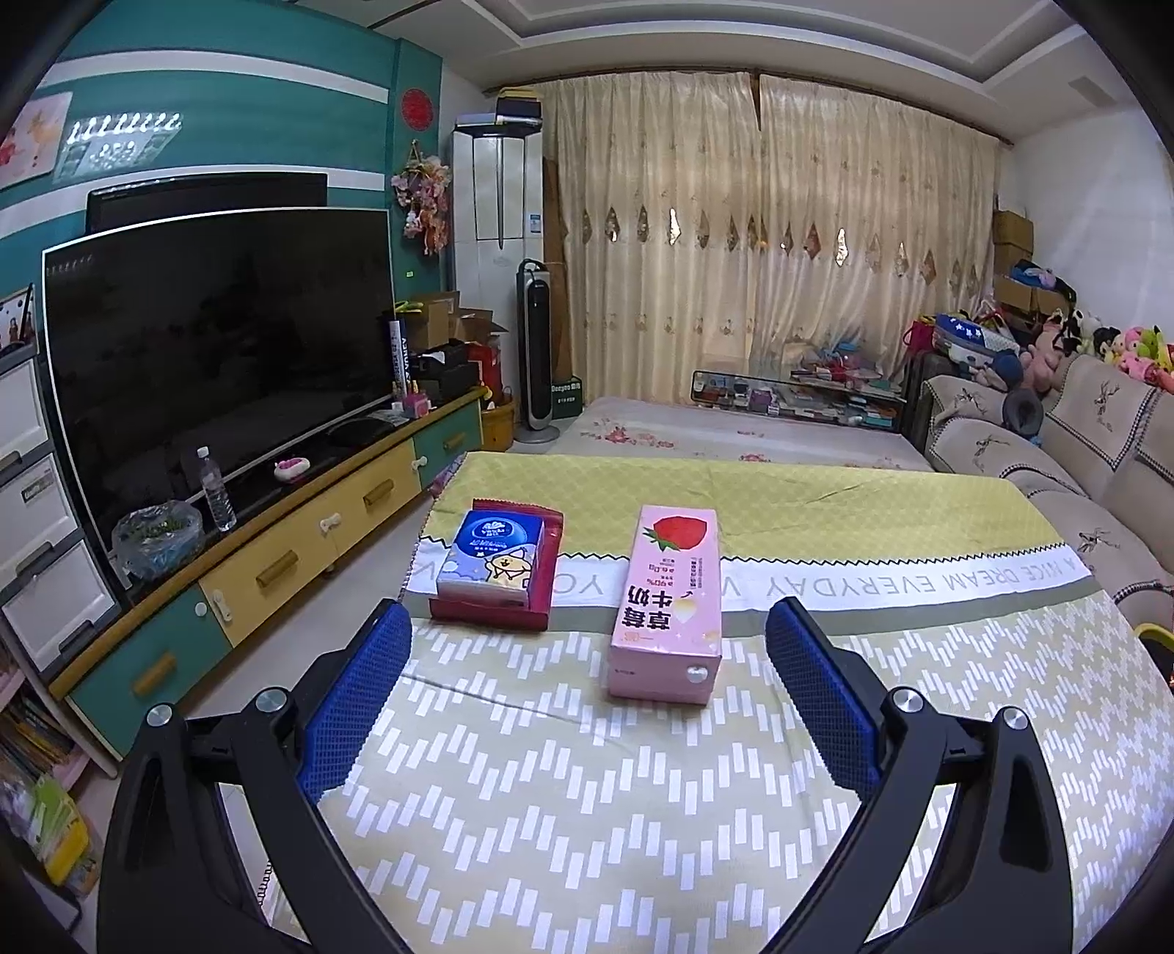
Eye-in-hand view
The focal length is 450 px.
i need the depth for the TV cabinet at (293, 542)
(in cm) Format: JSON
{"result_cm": 113.8}
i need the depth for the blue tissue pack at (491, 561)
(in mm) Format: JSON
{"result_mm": 255}
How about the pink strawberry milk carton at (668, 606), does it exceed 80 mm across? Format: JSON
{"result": false}
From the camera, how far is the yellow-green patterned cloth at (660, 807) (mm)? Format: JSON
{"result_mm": 149}
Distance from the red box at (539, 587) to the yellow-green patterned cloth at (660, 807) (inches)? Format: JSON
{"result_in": 5.9}
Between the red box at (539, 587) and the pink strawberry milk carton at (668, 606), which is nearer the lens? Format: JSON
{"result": "pink strawberry milk carton"}
